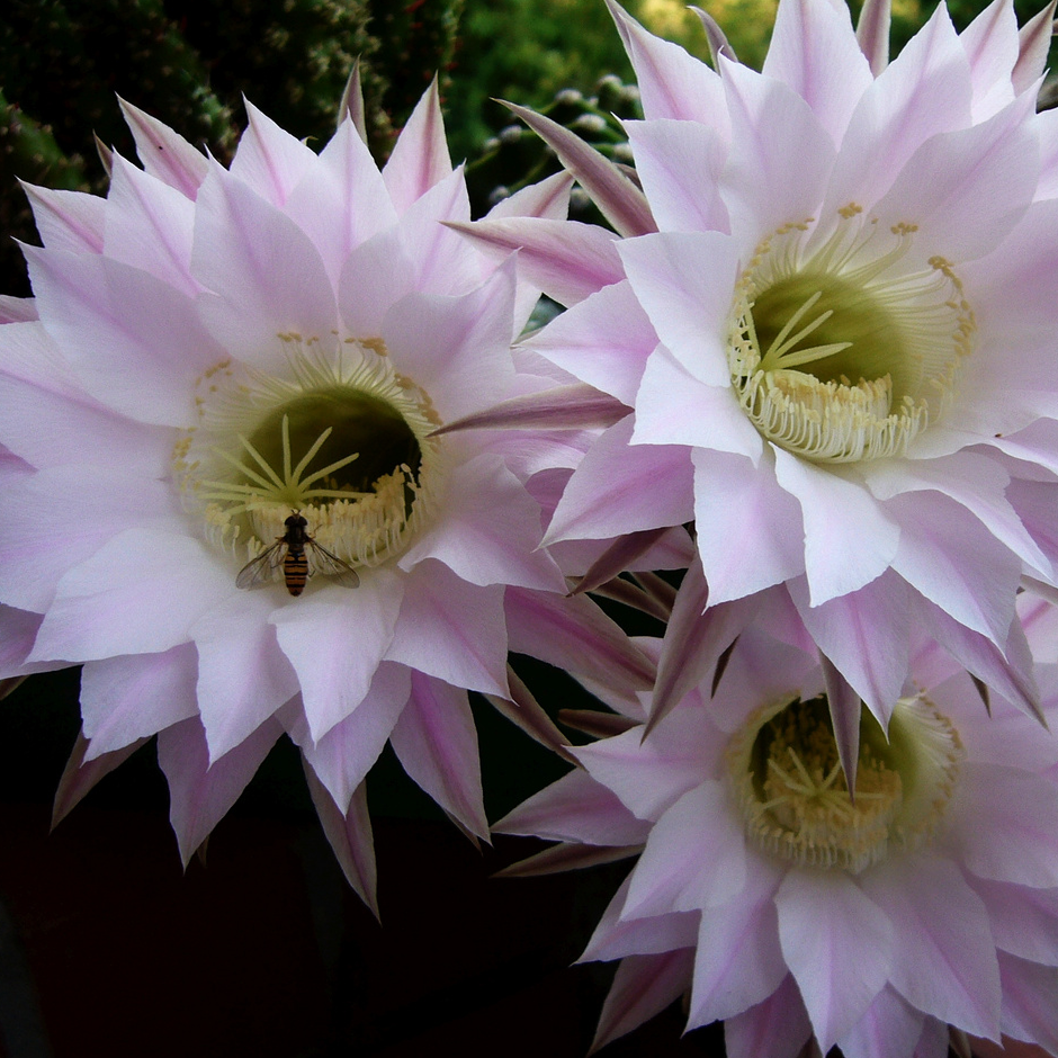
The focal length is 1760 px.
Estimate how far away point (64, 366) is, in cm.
22.0
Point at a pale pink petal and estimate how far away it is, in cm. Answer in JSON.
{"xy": [50, 534], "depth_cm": 21.5}
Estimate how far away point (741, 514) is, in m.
0.20
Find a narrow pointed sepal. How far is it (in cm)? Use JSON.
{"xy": [545, 412], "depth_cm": 20.0}
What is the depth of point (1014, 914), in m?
0.24
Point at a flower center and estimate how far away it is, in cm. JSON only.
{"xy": [310, 454], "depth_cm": 24.0}
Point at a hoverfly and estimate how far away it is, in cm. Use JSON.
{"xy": [296, 561], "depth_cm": 22.8}
